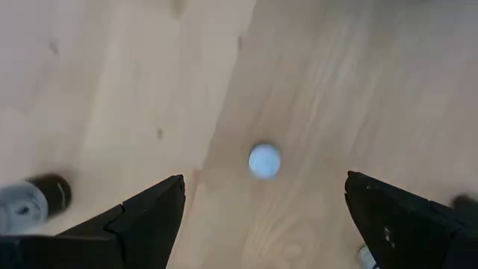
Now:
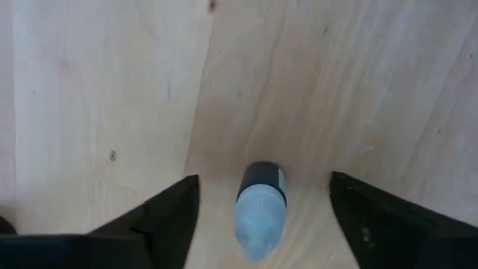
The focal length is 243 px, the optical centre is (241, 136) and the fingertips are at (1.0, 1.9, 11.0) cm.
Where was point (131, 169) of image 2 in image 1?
[171, 144]
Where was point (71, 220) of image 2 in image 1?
[119, 187]
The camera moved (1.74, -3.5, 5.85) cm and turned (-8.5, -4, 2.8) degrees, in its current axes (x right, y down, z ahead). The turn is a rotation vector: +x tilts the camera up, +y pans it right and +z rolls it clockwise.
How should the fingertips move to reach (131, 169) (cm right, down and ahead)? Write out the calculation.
In image 1: (171, 144)
Lens distortion: small
Without the rotation = (171, 144) rotated by (8.5, 4, -2.8) degrees = (188, 111)
Shift in y = 111 - 169 = -58 px
Pixels from centre = 111 - 136 = -25 px
Depth = (focal length * move down - pixels from centre * move ahead) / shift = (243 * (-3.5) - (-25) * 5.85) / (-58) = (-850.5 - (-146.25)) / (-58) = -704.25 / (-58) = 12.1 cm
Right of the camera = (x - centre x) * depth / focal length = (131 - 241) * 12.1 / 243 = -5.5 cm
Down from the camera = (y - centre y) * depth / focal length = (169 - 136) * 12.1 / 243 = 1.6 cm
Offset = (right, down, depth) - fingertips = (-5.5, 1.6, 12.1) - (1.0, 1.9, 11.0) = (-6.5, -0.3, 1.1) cm
Between the fingers? no
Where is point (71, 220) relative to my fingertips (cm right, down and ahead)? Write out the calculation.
In image 1: (119, 187)
Lens distortion: small
Without the rotation = (119, 187) rotated by (8.5, 4, -2.8) degrees = (143, 154)
Shift in x = 143 - 71 = 72 px
Pixels from centre = 143 - 241 = -98 px
Depth = (focal length * move right - pixels from centre * move ahead) / shift = (243 * 1.74 - (-98) * 5.85) / 72 = (422.82 - (-573.3)) / 72 = 996.12 / 72 = 13.8 cm
Right of the camera = (x - centre x) * depth / focal length = (71 - 241) * 13.8 / 243 = -9.7 cm
Down from the camera = (y - centre y) * depth / focal length = (220 - 136) * 13.8 / 243 = 4.8 cm
Offset = (right, down, depth) - fingertips = (-9.7, 4.8, 13.8) - (1.0, 1.9, 11.0) = (-10.7, 2.9, 2.8) cm
Between the fingers? no
